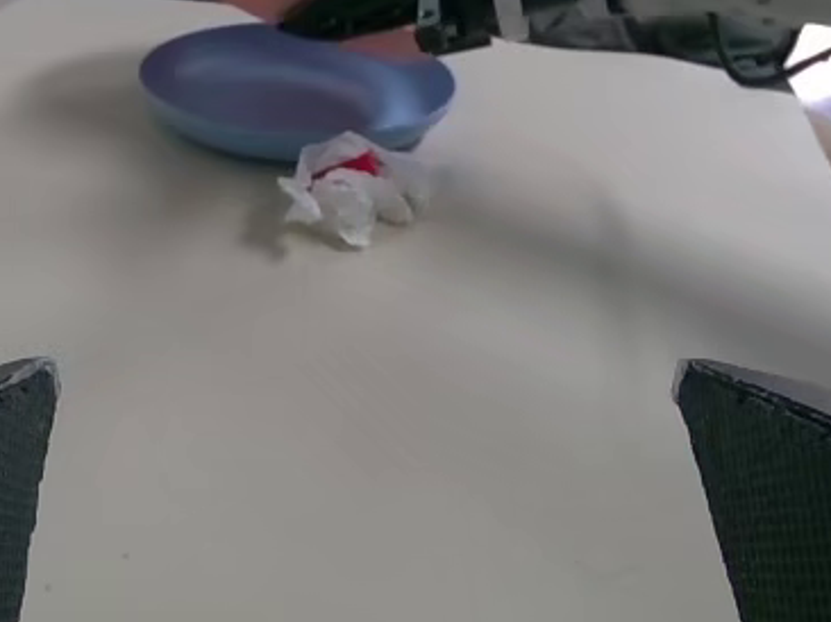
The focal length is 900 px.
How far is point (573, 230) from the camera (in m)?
0.44
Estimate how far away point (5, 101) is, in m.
0.54
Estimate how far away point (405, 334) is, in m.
0.36
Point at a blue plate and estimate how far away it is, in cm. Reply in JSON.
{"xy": [300, 91], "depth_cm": 55.7}
